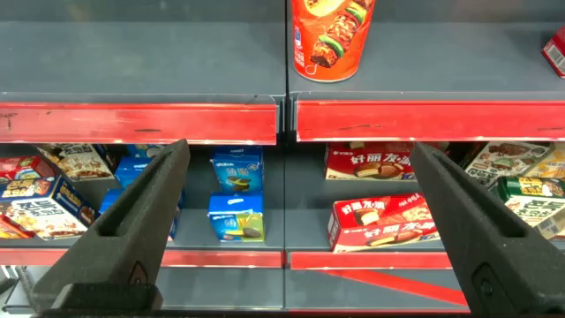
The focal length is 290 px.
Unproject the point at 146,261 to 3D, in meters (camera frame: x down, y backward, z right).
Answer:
(0.030, -0.083, -0.039)

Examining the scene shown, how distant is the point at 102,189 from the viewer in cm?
62.6

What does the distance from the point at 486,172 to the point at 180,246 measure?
617 millimetres

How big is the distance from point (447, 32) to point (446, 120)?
0.495 feet

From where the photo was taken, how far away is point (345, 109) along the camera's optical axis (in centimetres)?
31.9

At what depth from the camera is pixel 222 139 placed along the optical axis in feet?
1.049

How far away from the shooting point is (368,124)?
331 mm

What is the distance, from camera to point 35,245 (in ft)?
1.866

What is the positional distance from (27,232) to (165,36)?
1.623 feet

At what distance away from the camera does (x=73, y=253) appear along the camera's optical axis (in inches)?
2.75

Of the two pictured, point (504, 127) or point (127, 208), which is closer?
point (127, 208)

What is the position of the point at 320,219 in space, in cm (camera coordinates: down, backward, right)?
(13.2, -62.0, 8.3)

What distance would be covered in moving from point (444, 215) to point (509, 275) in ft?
0.105

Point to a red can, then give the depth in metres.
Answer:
(328,36), 0.284 metres

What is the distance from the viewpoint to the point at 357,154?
612 mm

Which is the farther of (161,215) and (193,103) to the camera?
(193,103)

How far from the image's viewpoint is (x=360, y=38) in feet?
0.965

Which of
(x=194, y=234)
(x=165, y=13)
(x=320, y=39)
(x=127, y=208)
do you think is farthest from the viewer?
(x=194, y=234)
